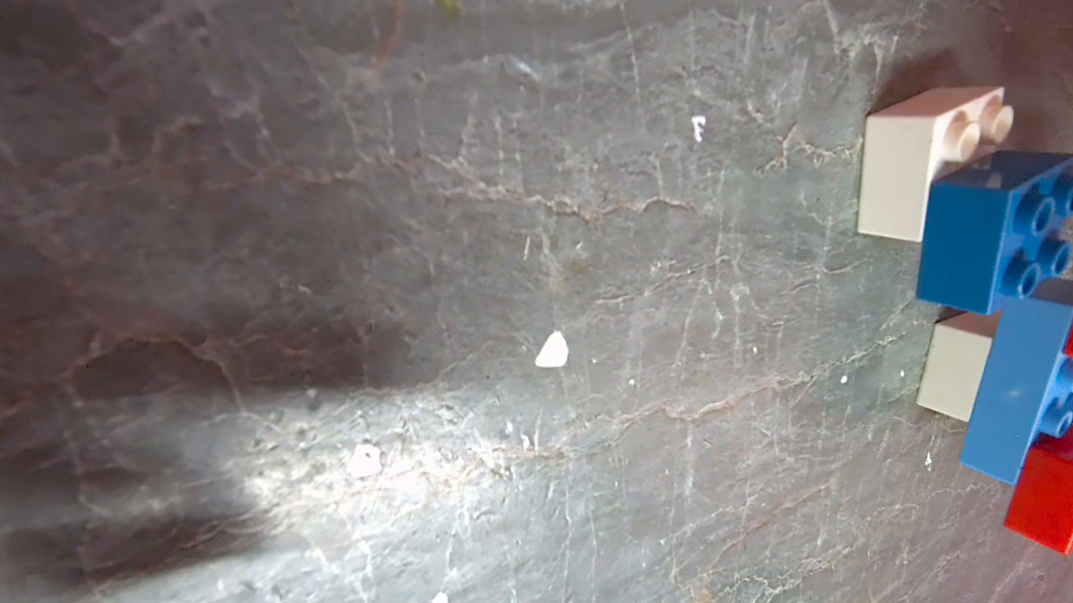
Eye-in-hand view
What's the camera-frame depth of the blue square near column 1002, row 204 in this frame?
Roughly 5.8 in.
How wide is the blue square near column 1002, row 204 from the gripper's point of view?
Roughly 1.5 in.
